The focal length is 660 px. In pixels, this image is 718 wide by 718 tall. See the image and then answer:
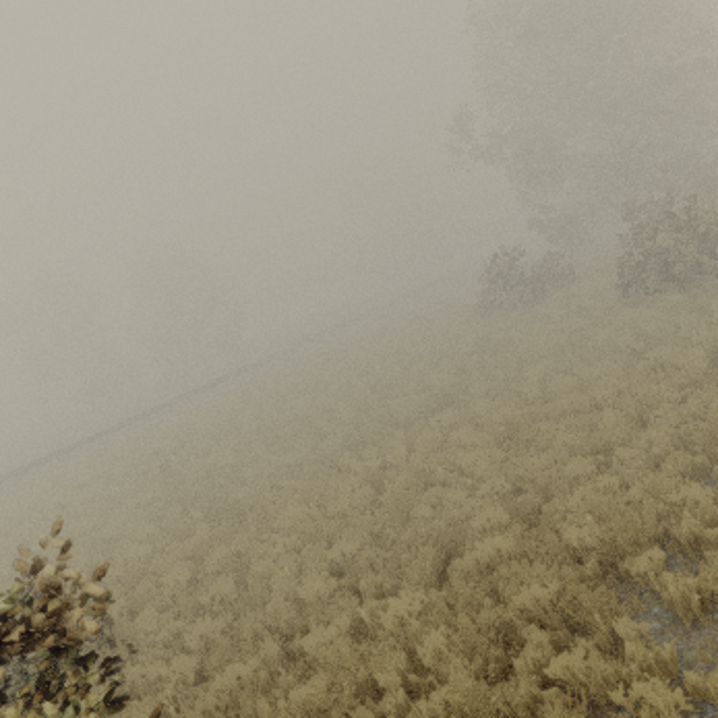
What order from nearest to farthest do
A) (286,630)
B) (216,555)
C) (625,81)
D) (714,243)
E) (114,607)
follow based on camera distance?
(286,630) < (114,607) < (216,555) < (714,243) < (625,81)

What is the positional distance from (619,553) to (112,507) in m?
16.5

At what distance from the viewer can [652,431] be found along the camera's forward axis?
1210cm

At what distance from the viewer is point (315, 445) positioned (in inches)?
769

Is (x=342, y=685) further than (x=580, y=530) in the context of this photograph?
No

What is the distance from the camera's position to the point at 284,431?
22004 millimetres

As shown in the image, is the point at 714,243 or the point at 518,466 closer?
the point at 518,466

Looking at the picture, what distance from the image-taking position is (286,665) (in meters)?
9.16

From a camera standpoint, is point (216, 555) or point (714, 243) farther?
point (714, 243)

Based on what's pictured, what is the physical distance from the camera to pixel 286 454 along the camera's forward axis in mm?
18438

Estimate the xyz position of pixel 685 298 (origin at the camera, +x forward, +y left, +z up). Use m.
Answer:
(20.84, -9.92, 1.85)

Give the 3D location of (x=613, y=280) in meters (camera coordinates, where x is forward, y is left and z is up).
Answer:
(29.90, -11.15, 3.50)

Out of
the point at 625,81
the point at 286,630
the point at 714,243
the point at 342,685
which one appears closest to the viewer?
the point at 342,685

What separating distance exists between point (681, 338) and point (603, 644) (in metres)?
11.4

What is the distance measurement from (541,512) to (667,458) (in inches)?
81.8

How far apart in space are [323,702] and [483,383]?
40.3 ft

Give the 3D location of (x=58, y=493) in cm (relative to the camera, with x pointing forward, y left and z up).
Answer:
(2594, 1203, -536)

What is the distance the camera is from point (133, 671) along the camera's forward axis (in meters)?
9.22

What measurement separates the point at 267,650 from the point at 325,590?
119cm
